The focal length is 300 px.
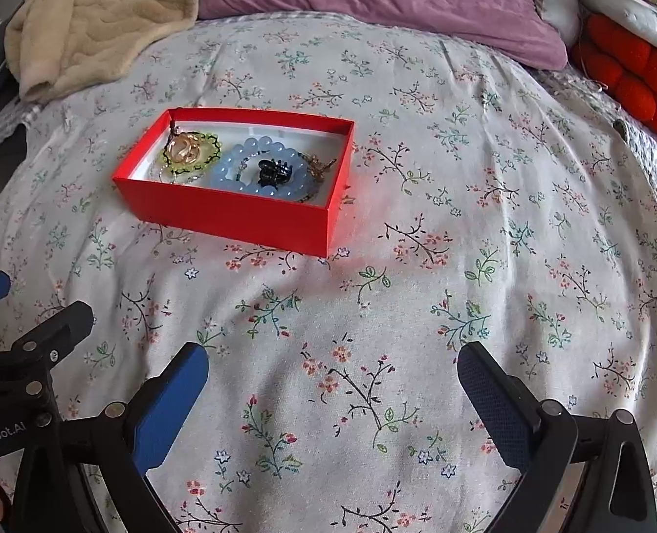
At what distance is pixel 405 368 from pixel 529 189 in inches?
8.72

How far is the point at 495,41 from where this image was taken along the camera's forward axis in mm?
404

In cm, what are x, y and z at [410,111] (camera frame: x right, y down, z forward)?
(9.2, -17.5, 29.8)

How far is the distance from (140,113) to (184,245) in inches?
10.00

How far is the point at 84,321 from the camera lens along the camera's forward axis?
0.12 m

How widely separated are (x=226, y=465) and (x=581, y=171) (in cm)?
46.0

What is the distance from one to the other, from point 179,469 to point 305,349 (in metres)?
0.12

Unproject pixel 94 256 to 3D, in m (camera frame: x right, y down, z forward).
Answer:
(-0.207, -0.008, 0.206)

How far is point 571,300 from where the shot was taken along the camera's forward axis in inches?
7.50

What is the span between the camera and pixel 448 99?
301mm

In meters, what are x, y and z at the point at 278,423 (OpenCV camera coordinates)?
(-0.030, 0.094, 0.160)

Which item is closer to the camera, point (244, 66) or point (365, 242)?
point (365, 242)

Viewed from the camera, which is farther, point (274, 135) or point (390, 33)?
point (390, 33)

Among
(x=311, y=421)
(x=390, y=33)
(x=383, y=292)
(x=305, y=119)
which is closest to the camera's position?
(x=311, y=421)

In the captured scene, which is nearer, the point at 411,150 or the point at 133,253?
the point at 133,253

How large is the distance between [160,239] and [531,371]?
1.000 feet

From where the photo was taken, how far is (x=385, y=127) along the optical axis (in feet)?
0.92

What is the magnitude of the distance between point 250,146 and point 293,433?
0.669 ft

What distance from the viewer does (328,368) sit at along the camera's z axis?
0.574 feet

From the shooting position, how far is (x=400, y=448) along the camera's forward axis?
151 mm

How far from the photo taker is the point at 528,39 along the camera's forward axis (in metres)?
0.38

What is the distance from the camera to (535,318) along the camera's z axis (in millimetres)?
186

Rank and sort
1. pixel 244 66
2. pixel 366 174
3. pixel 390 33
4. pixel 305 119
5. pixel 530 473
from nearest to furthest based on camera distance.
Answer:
pixel 530 473 < pixel 305 119 < pixel 366 174 < pixel 244 66 < pixel 390 33
